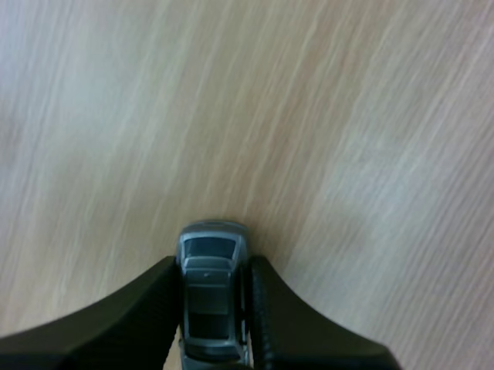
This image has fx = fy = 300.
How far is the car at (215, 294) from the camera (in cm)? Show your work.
Physical size ≈ 2.2 cm
Endpoints: (181, 295), (245, 294)
Apparent size = √((245 - 181)² + (295 - 294)²) = 64 px
Distance = focal length · physical size / apparent size = 300 · 2.2 / 64 = 10.3 cm
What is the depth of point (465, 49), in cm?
10.5
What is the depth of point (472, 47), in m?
0.105
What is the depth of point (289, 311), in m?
0.073
